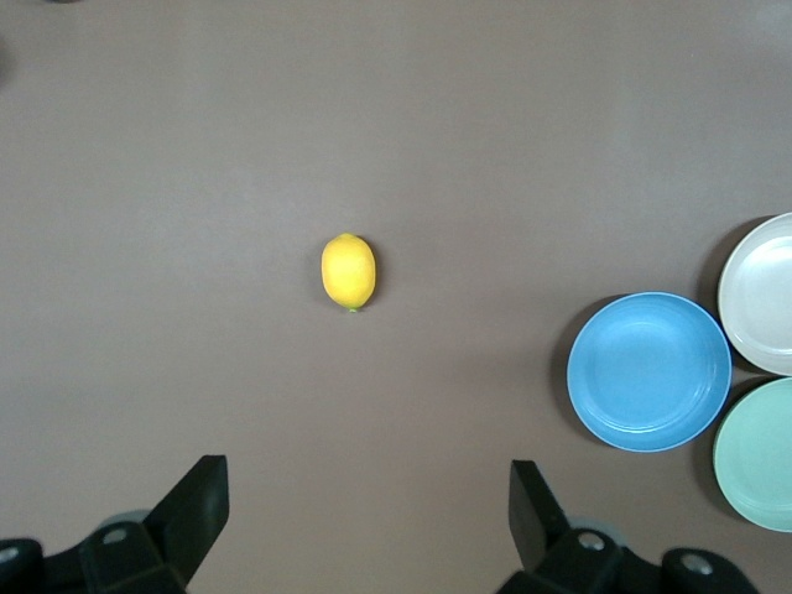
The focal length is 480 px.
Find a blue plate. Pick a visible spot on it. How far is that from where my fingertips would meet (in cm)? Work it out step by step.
Where the fingertips would meet: at (369, 483), depth ~ 16.4 cm
Blue plate: at (650, 359), depth ~ 58.5 cm
Forward = object depth - fingertip depth = 58.5 - 16.4 = 42.1 cm
Right of the fingertips ~ 31.7 cm
Down from the fingertips ~ 0.8 cm
Distance = sqrt(forward**2 + right**2 + down**2) = sqrt(42.1**2 + 31.7**2 + 0.8**2) = 52.7 cm
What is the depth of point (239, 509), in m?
0.627
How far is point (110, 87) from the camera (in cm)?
58.8
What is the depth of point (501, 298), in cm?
59.5
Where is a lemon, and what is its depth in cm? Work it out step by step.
Location: (348, 259)
Edges: (348, 233), (348, 308)
Size in pixels = 308 - 233 = 75 px
Actual size ~ 8.7 cm
Distance from the camera = focal length * actual size / size in pixels = 480 * 8.7 / 75 = 55.7 cm
